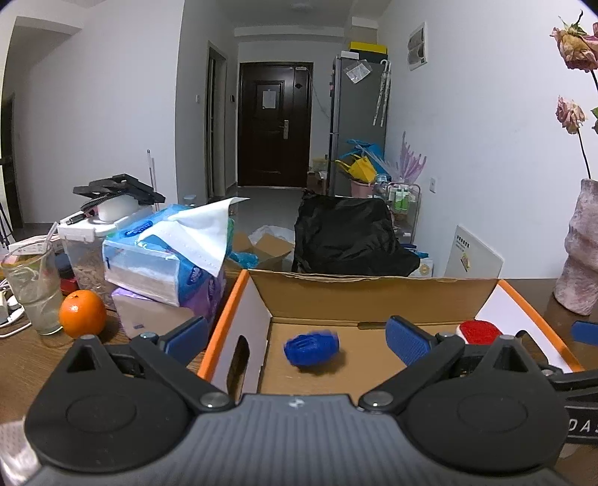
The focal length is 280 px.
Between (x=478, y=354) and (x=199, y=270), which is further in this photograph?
(x=199, y=270)

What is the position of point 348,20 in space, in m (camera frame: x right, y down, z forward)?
(0.667, -3.013, 2.718)

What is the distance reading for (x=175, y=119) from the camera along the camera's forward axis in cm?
208.5

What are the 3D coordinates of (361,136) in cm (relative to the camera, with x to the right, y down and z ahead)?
(62.6, -111.3, 255.9)

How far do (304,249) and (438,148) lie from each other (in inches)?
41.40

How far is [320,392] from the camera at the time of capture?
0.232 metres

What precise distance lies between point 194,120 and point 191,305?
9.387 ft

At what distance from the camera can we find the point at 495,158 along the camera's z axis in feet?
3.022

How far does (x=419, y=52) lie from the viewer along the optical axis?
148.5 cm

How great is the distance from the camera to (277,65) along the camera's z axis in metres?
3.662

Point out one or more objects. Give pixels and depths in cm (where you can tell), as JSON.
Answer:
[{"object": "straw", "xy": [43, 264]}, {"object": "open cardboard box", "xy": [370, 299], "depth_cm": 30.6}, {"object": "black-covered chair", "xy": [351, 236], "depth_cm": 134.5}, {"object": "lidded container", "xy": [84, 239], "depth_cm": 25.3}]

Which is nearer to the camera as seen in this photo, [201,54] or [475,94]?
[475,94]

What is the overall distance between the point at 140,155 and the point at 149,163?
0.128 m

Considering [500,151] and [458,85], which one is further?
[458,85]

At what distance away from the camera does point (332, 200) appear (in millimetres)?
1373

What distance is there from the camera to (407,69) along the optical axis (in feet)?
5.896

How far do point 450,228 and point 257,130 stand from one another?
3578mm

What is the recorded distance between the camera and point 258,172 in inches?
172.30
